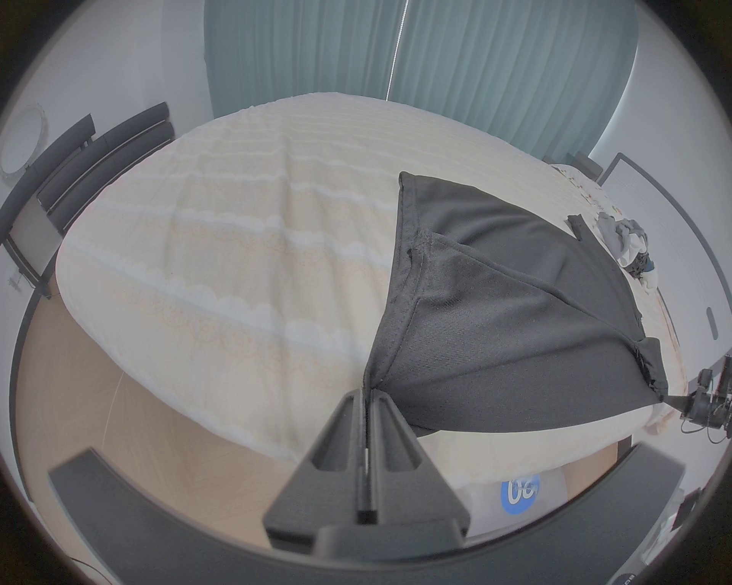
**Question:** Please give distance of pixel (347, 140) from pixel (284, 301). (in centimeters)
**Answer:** 32.4 cm.

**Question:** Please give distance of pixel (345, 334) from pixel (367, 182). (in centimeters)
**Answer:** 18.7 cm.

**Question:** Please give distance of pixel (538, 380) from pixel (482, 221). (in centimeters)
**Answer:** 17.0 cm.

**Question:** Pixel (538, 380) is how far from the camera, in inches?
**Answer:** 4.6 in.

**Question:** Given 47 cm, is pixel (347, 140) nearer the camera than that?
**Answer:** Yep.

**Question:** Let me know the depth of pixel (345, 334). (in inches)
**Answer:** 4.6 in.

